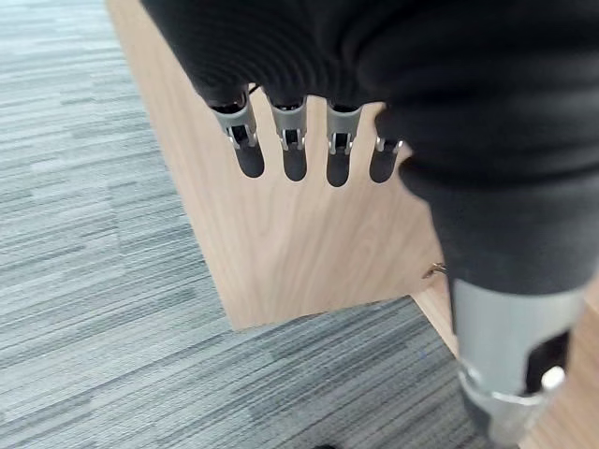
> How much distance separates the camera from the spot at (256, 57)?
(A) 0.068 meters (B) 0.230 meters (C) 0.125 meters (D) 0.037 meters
A
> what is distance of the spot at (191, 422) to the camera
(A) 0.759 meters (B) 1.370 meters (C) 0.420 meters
C
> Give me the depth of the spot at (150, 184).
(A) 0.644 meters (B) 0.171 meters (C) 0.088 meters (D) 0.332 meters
A
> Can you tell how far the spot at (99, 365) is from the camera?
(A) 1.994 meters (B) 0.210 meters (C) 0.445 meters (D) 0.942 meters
C
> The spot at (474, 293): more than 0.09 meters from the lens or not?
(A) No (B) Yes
A
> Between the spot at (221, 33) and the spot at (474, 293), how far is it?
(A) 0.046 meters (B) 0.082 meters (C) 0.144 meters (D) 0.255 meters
B
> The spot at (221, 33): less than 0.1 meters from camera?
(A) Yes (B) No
A
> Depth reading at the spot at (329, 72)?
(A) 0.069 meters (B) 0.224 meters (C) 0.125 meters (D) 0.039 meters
A
